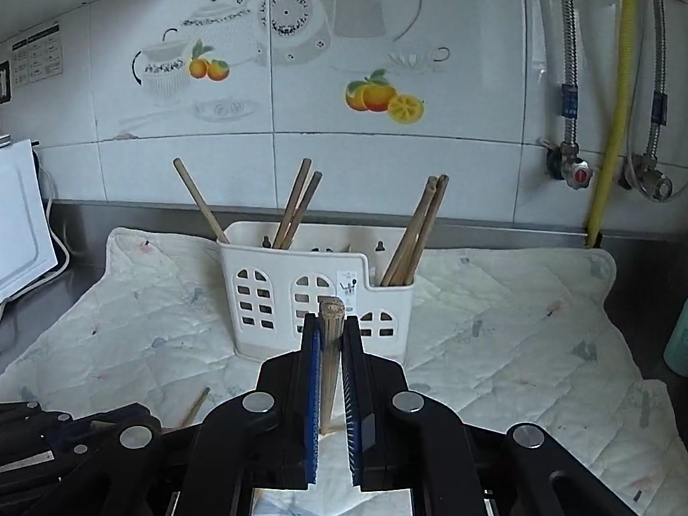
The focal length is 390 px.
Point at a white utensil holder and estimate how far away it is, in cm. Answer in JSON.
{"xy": [271, 285], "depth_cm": 37.7}
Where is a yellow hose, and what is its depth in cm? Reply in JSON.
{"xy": [629, 55], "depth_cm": 32.5}
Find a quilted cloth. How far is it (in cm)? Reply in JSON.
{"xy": [512, 337], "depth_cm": 43.5}
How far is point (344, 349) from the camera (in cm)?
10.8
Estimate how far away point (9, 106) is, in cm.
60.3
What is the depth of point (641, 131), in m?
0.383
